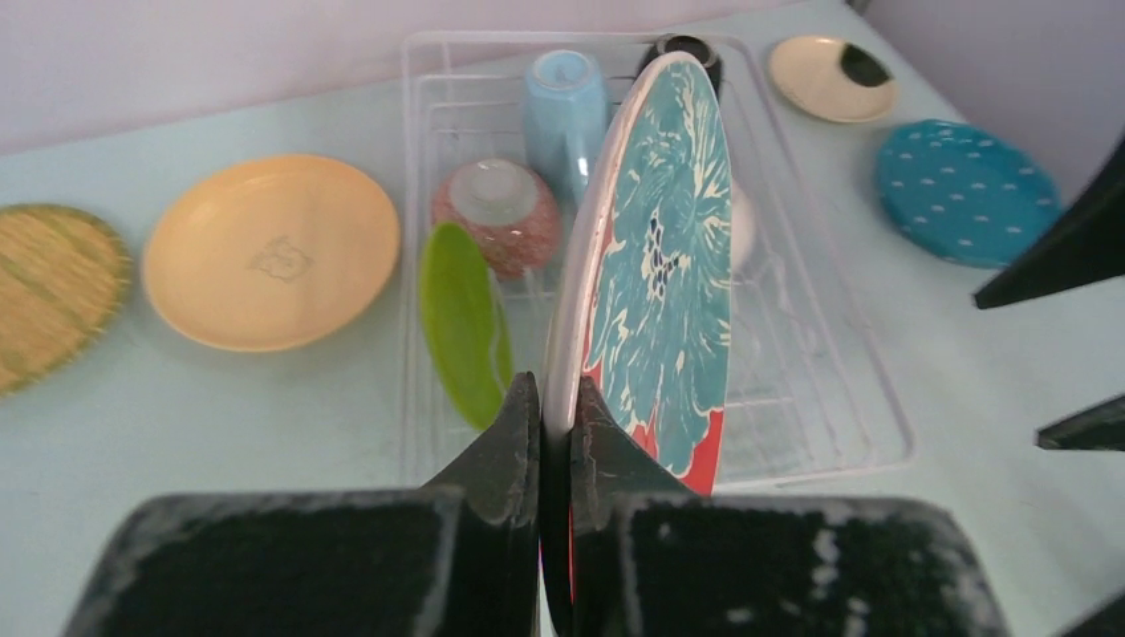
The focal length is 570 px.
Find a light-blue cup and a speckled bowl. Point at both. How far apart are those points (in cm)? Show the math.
Light-blue cup: pixel (564, 82), depth ≈ 44.6 cm
Speckled bowl: pixel (494, 198), depth ≈ 44.8 cm
Gap across the image ≈ 10.6 cm
Depth gap = 44.8 − 44.6 = 0.2 cm
Total distance = √(gap across the image² + depth gap²) = √(10.6² + 0.2²) = 10.6 cm
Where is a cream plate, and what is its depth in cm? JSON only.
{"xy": [271, 255], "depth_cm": 49.0}
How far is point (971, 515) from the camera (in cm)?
44.3
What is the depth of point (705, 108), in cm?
20.3
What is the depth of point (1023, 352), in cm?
52.2
